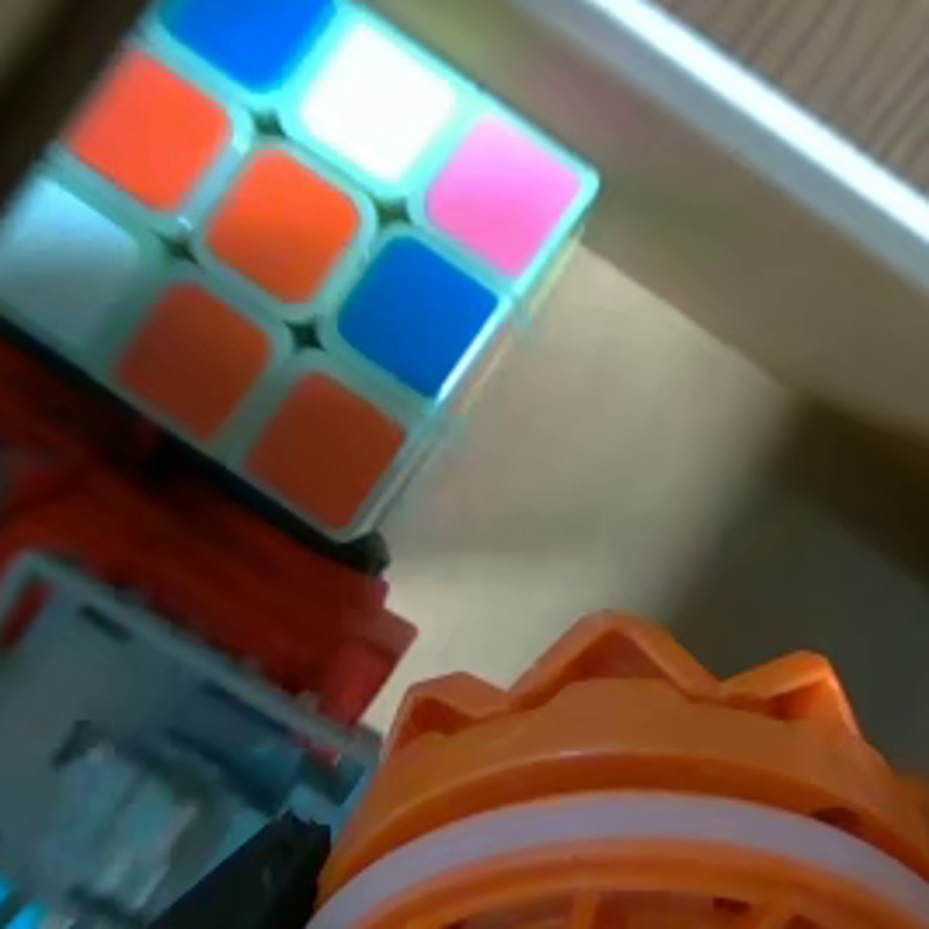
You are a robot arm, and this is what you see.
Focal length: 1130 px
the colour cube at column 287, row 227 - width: 2.1 in
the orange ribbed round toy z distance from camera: 2.8 in
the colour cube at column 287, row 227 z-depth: 5.2 in
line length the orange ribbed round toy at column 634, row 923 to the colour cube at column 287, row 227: 3.6 in
